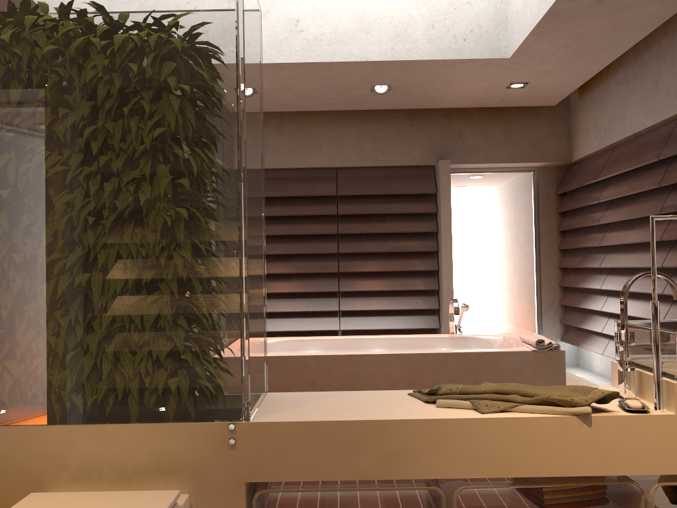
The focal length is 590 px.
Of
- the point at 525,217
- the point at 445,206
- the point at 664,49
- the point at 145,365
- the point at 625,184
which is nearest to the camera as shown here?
the point at 145,365

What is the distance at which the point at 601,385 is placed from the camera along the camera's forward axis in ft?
16.7

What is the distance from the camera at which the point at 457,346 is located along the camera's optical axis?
410cm

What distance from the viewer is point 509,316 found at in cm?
609

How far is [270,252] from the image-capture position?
18.9 feet

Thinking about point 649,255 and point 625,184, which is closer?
point 649,255

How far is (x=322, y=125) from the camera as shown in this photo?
5859mm

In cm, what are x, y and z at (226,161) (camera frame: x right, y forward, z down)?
(-28, 149, -23)

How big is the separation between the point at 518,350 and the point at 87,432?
250 cm

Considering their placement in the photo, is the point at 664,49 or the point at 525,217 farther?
the point at 525,217

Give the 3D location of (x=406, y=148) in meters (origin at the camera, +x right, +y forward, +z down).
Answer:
(0.68, 5.85, -1.05)

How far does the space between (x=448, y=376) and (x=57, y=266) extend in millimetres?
2365

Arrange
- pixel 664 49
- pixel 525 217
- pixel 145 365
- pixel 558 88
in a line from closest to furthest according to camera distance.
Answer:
pixel 145 365
pixel 664 49
pixel 558 88
pixel 525 217

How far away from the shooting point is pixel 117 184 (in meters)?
1.49

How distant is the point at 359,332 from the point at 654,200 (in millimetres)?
2850

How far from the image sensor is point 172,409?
1477mm

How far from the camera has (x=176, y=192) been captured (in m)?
1.49

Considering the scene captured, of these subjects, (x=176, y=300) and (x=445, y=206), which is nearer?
(x=176, y=300)

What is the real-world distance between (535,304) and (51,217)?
541 cm

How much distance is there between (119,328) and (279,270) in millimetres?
4276

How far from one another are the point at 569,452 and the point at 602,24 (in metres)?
3.17

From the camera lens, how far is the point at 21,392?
58.3 inches

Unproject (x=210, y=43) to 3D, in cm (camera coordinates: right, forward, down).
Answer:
(-33, 150, -54)
